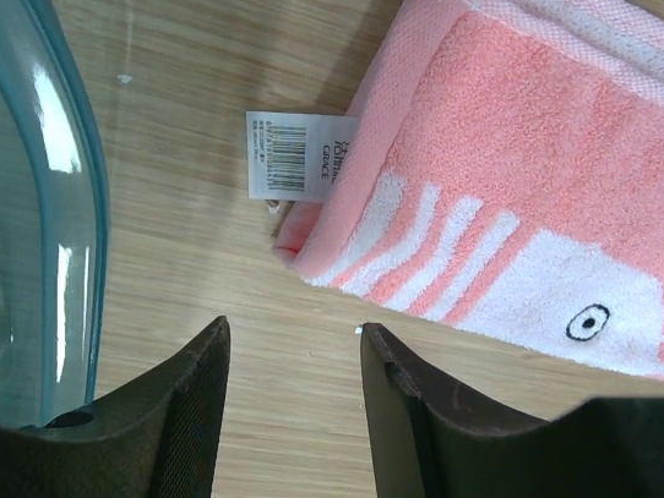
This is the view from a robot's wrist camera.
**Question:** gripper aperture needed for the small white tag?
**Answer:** 3.2 centimetres

